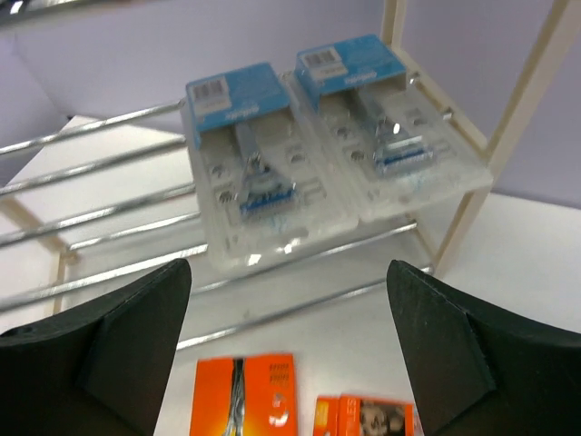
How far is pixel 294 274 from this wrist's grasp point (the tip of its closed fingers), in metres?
0.293

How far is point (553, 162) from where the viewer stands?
1.354 feet

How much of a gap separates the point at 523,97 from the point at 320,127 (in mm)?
143

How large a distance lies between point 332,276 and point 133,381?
0.348 m

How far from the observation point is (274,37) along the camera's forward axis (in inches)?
16.77

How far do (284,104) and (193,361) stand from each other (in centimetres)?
28.5

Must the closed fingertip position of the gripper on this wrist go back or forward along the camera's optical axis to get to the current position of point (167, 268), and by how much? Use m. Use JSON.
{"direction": "back", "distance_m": 0.018}

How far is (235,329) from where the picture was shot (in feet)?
1.315

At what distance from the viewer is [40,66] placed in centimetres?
61.1

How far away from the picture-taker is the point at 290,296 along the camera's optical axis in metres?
0.421

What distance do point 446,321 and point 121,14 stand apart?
546mm

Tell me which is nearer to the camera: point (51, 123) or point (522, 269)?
point (522, 269)

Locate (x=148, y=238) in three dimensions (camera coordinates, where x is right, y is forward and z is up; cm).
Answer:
(-19.3, 49.1, -3.0)

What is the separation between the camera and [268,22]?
0.413 m

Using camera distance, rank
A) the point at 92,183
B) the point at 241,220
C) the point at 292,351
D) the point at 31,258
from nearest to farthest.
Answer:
the point at 241,220 → the point at 292,351 → the point at 31,258 → the point at 92,183

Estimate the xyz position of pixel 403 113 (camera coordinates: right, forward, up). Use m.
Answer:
(0.095, 0.294, 0.085)

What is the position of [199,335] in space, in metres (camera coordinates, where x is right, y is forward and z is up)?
(-0.101, 0.404, -0.135)

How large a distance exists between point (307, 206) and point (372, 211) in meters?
0.045

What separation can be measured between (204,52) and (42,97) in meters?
0.383

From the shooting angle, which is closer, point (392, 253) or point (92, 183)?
point (392, 253)

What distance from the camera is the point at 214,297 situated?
43.0cm

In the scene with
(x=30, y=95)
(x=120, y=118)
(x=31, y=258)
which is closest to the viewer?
(x=120, y=118)

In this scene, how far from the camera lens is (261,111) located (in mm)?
292

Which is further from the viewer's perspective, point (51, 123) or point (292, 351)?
point (51, 123)

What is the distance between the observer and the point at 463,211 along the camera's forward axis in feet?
1.015

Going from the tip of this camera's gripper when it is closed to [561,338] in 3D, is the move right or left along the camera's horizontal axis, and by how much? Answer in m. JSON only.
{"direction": "right", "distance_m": 0.052}

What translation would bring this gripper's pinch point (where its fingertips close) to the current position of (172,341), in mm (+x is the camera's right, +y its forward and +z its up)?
(-39, -21, -26)
